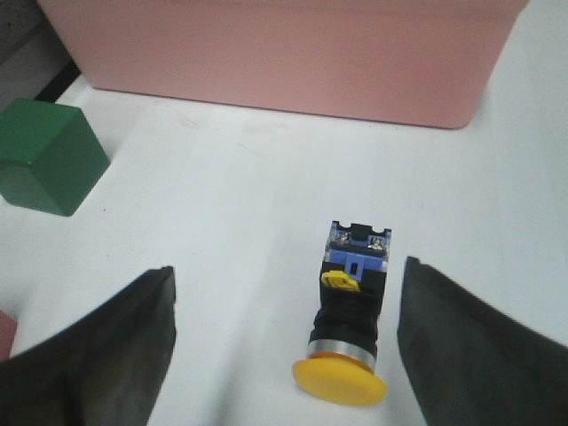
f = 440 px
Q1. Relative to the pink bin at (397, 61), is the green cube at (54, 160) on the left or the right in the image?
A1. Left.

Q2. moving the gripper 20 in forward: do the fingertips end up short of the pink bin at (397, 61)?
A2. No.

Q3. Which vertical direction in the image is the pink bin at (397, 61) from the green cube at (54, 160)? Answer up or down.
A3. Up.

